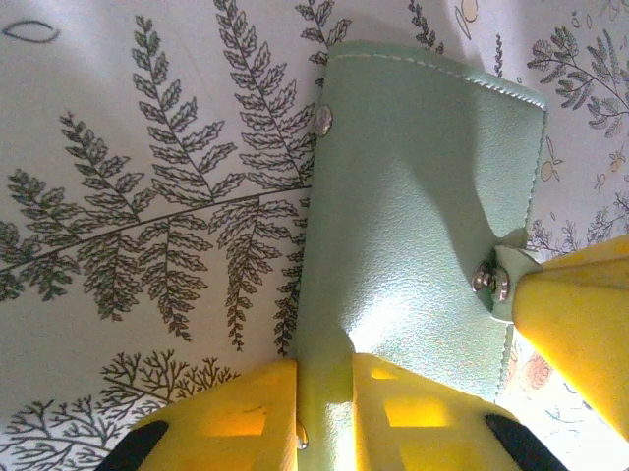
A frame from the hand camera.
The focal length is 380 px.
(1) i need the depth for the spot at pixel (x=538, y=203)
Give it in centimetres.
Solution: 15.0 centimetres
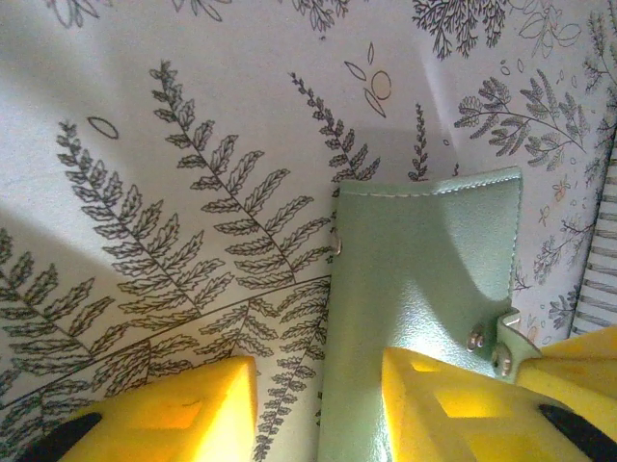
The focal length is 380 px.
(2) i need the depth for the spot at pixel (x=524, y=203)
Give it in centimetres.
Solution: 15.9 centimetres
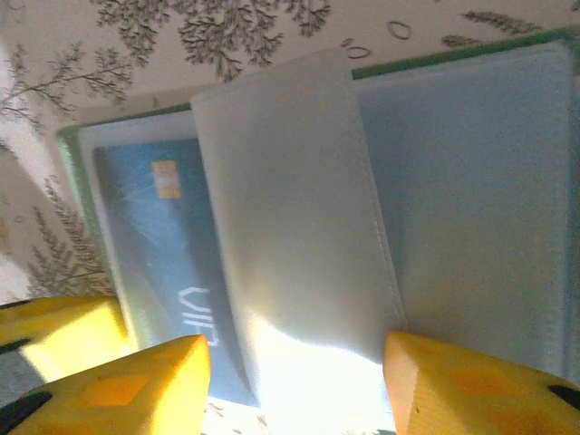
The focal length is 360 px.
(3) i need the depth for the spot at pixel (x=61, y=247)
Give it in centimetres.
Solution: 15.5 centimetres
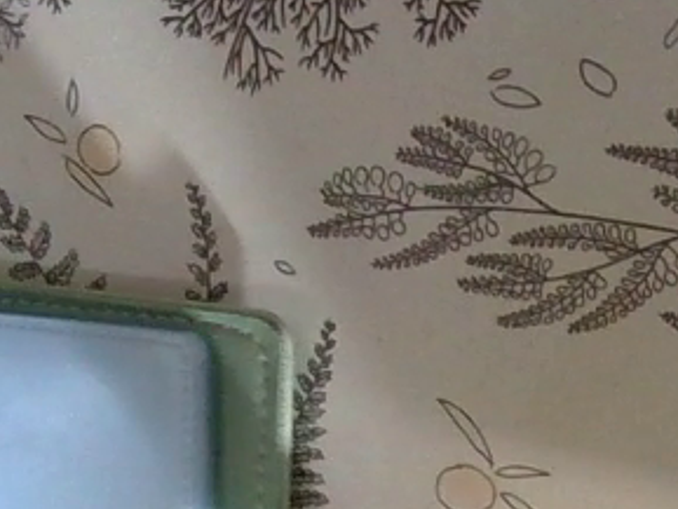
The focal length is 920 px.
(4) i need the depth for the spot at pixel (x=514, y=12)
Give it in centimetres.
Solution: 11.8 centimetres
